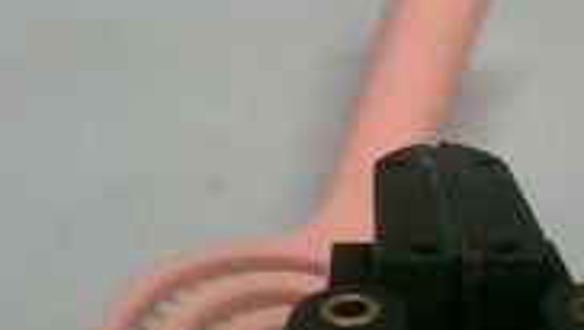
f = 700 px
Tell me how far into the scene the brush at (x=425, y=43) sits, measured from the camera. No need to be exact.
0.19 meters
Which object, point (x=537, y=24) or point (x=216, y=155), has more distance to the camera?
point (x=537, y=24)
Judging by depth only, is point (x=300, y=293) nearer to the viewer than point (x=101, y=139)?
yes
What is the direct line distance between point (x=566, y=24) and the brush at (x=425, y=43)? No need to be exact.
0.09 meters
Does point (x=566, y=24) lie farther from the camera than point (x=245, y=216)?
yes
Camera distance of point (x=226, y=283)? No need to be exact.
0.15 meters
